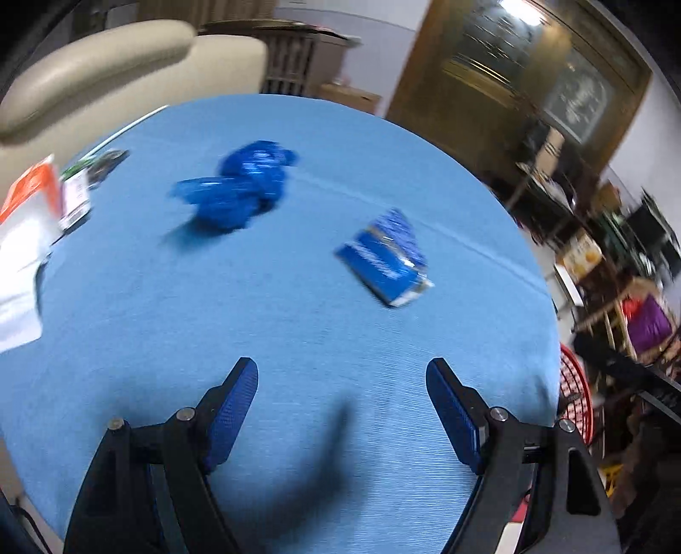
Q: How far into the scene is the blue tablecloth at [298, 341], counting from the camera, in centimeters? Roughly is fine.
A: Approximately 17 cm
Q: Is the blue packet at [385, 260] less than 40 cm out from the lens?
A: Yes
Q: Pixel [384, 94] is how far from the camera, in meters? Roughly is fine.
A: Approximately 1.92 m
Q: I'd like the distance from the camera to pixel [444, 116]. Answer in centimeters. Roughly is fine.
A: Approximately 191 cm
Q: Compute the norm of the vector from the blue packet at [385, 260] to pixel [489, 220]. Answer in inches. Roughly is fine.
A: Approximately 11 in
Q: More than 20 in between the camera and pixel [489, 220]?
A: No
